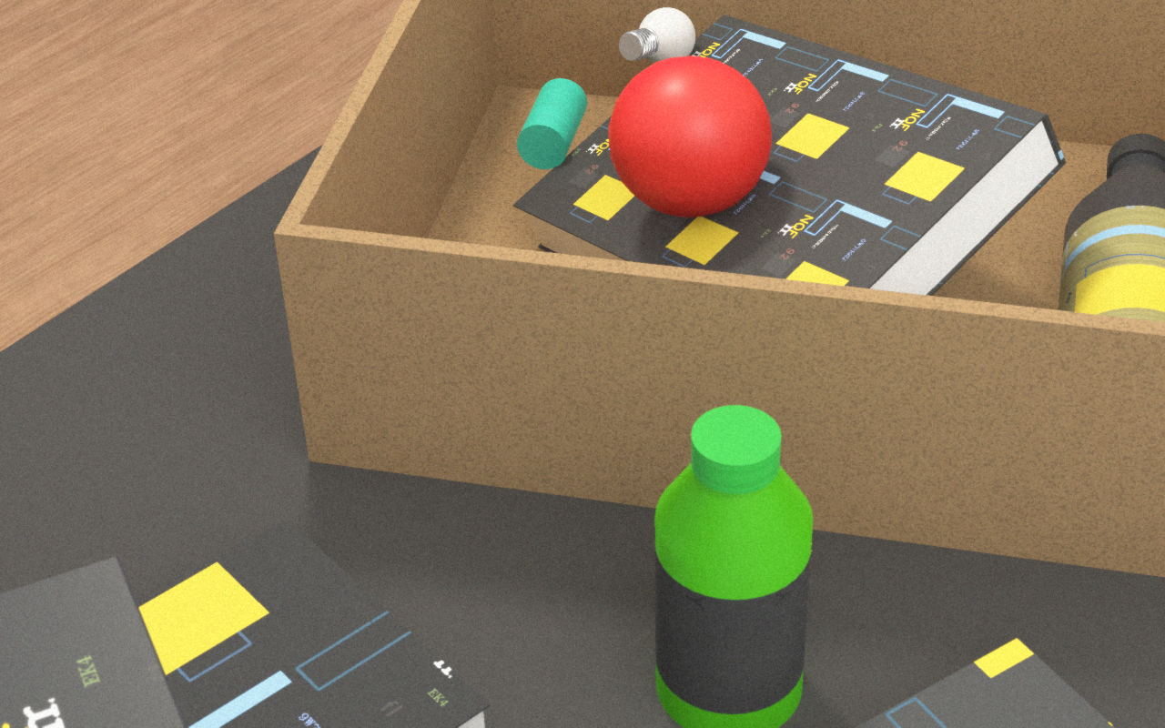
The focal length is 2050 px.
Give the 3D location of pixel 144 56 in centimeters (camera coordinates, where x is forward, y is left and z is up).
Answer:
(235.8, 50.4, 35.3)

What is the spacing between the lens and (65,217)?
212.2 centimetres

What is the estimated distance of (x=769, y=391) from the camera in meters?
0.785

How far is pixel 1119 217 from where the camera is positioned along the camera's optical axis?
0.873 metres

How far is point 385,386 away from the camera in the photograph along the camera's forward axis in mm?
828

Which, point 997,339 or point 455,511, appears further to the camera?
point 455,511

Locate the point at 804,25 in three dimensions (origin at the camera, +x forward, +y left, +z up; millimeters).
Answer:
(1016, -110, 168)

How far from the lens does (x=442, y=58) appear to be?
3.175 feet

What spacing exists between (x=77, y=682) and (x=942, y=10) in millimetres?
624

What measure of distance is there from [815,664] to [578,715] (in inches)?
3.64

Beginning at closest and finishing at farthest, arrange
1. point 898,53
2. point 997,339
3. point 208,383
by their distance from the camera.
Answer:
point 997,339 → point 208,383 → point 898,53

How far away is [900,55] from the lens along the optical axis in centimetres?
101.5

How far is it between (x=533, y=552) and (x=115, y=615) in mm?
315

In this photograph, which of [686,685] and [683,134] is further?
[683,134]

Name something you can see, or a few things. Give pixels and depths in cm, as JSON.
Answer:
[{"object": "book", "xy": [827, 179], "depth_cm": 86.4}, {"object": "cylinder", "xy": [552, 124], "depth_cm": 95.1}]

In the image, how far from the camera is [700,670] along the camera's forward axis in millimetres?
726

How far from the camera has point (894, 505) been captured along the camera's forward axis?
31.87 inches

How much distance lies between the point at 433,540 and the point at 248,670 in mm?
113
